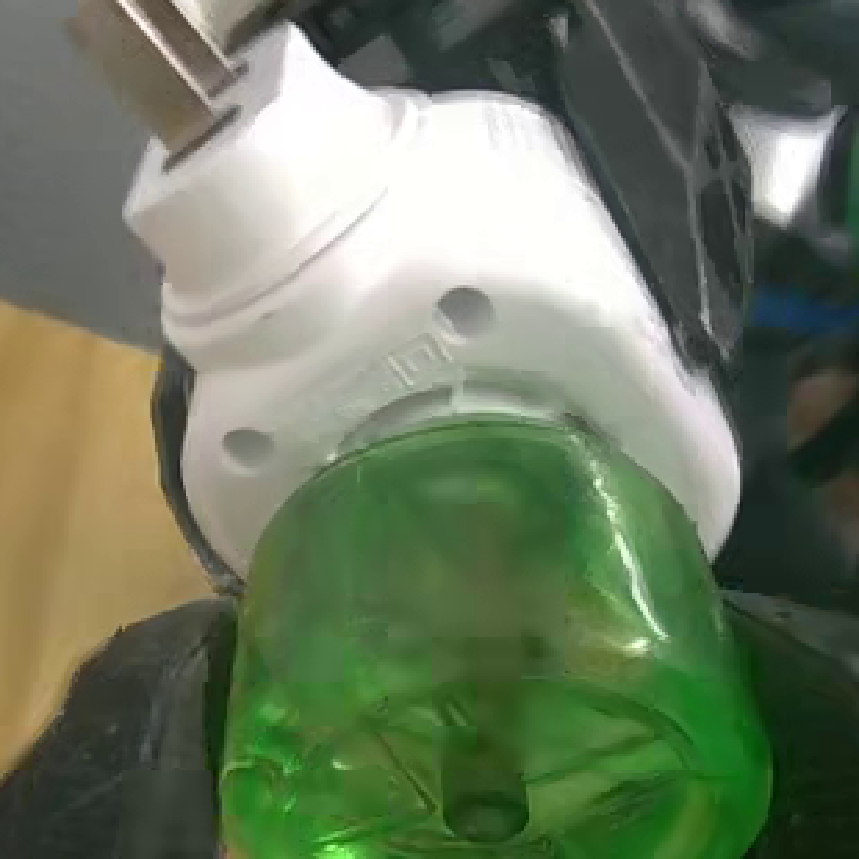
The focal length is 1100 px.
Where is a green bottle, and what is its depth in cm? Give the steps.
Pixel: (486, 688)
Edge pixels: (234, 677), (746, 677)
Size in the image = 746 − 234 = 512 px
True size ≈ 4.0 cm
Distance from the camera = focal length × true size ÷ size in the image = 1100 × 4.0 ÷ 512 = 8.6 cm
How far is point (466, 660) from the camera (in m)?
0.079
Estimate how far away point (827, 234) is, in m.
0.305
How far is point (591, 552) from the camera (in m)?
0.084
